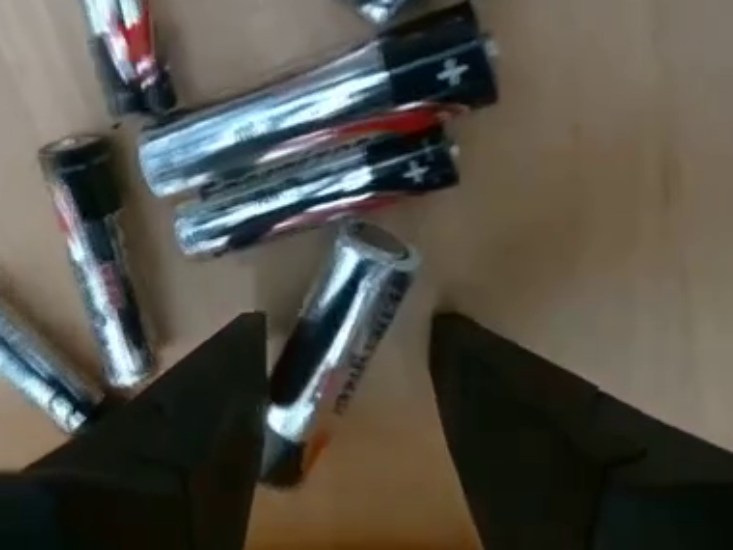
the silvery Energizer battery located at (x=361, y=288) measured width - 1.3 centimeters.
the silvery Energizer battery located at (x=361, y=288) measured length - 4.7 centimeters.
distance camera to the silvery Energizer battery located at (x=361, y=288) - 9.3 centimeters.
